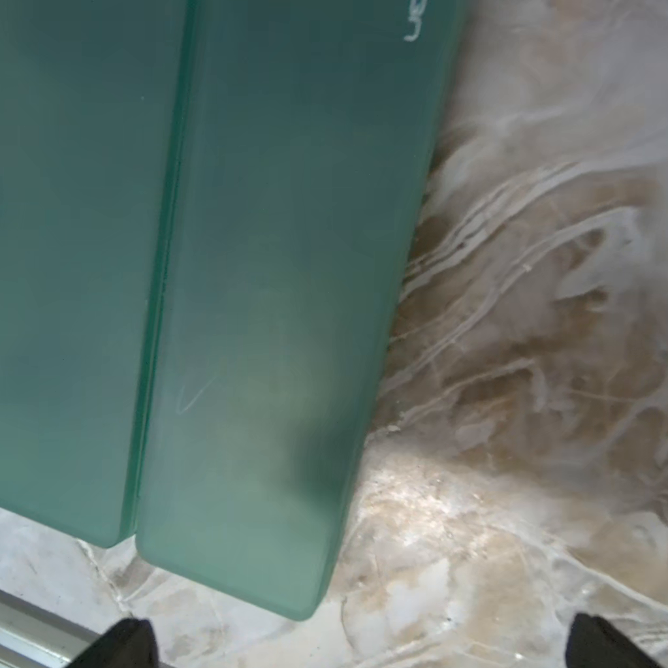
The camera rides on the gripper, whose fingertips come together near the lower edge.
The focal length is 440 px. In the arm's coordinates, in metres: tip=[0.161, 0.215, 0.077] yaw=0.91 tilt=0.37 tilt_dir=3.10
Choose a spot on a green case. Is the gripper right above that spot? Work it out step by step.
Green case: at (188, 262)
Where the gripper would land: (407, 508)
Offset right in the picture ≈ -0.064 m
Offset up in the picture ≈ 0.079 m
Picture right, in the arm's axes = (cos(yaw), sin(yaw)) = (cos(0.91), sin(0.91)) = (0.614, 0.790)
Picture up, in the arm's axes = (-sin(yaw), cos(yaw)) = (-0.790, 0.614)
Move = offset right × picture right + offset up × picture up = -0.064 × (0.614, 0.790) + 0.079 × (-0.790, 0.614) = (-0.102, -0.002) m
Goal = tip + move = (0.161, 0.215) + (-0.102, -0.002) = (0.059, 0.213) m
Length of the move = √((-0.102)² + (-0.002)²) = 0.102 m
Lined up (within 0.02 m)? 0.102 ≥ 0.02, so no
